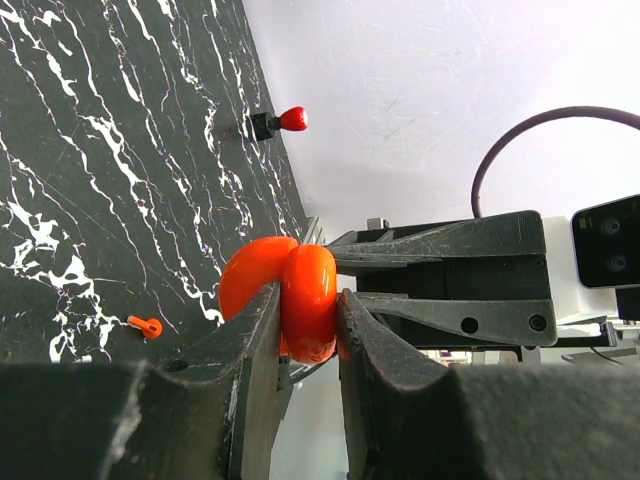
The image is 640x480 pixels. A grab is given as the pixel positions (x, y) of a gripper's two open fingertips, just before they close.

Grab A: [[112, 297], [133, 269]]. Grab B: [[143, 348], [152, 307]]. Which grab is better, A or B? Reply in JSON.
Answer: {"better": "B", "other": "misses"}

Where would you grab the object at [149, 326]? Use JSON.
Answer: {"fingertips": [[134, 349], [153, 301]]}

